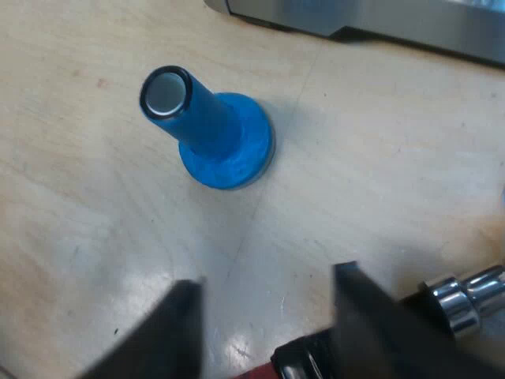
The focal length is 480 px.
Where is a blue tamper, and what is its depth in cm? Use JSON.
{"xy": [213, 130], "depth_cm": 20.9}
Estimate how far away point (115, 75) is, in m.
0.289
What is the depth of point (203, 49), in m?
0.271
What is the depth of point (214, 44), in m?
0.269
